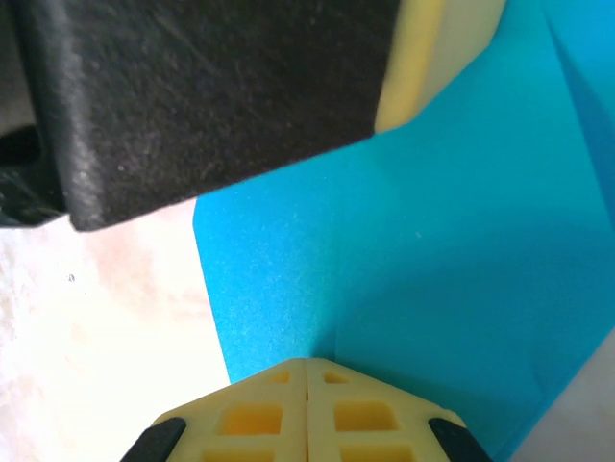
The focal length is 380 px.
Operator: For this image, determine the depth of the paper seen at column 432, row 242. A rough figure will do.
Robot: The camera is 8 cm from the paper seen at column 432, row 242.
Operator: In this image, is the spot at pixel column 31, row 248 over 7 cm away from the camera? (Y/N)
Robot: Y
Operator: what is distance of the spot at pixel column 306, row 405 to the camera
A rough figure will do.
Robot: Its depth is about 7 cm.
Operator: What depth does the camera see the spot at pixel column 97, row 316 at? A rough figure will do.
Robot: About 14 cm from the camera.
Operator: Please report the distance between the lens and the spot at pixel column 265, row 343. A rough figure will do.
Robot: 10 cm, roughly.
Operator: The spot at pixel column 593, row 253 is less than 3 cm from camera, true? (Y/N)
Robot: N
